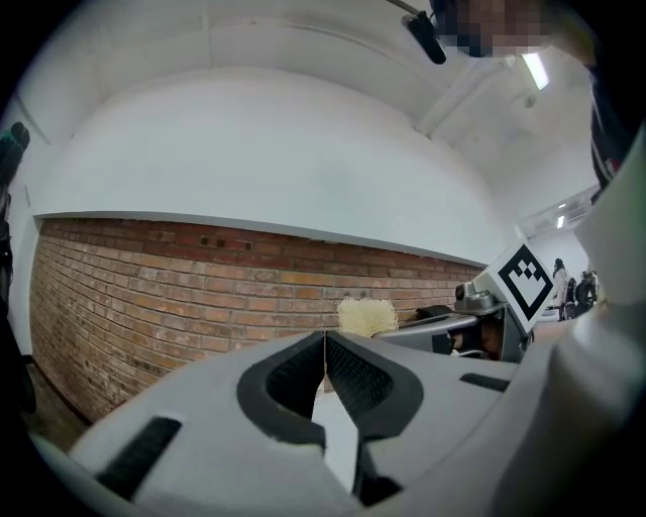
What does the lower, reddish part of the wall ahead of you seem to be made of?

Brick

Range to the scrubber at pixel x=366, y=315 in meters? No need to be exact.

0.16 meters

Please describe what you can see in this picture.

Past your black-tipped gripper there is a pale, rough-textured object, some grey and metallic equipment beside a black-and-white square marker, a wall that is brick below and white above, and part of a person at the top right.

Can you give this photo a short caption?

Gripper view of a bright room

